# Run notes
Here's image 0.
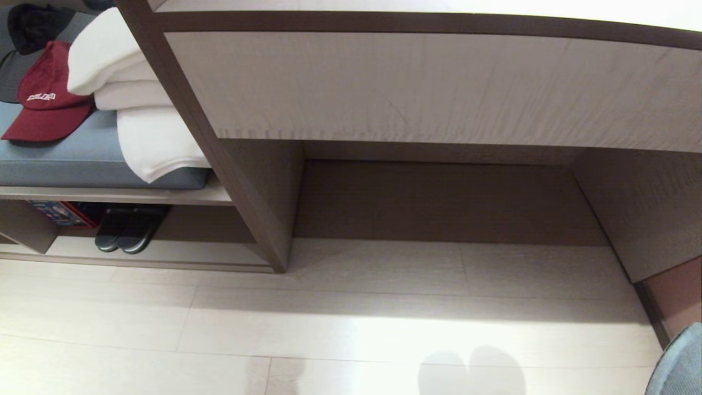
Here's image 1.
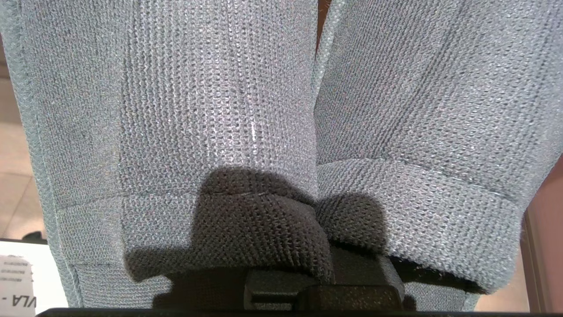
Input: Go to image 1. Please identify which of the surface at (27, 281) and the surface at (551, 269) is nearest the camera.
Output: The surface at (27, 281).
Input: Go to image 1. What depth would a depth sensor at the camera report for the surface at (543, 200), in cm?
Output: 65.3 centimetres.
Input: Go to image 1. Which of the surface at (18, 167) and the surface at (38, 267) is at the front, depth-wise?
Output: The surface at (38, 267).
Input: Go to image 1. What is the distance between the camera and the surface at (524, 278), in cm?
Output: 64.8 centimetres.
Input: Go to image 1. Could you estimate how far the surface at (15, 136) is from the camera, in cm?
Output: 69.5 centimetres.
